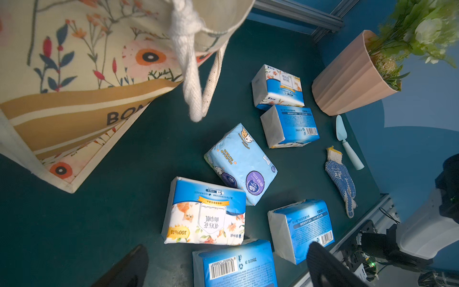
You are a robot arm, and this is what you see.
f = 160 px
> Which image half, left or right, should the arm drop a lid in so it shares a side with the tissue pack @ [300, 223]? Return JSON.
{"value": "right"}
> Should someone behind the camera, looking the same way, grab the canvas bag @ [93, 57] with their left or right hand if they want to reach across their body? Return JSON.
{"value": "right"}
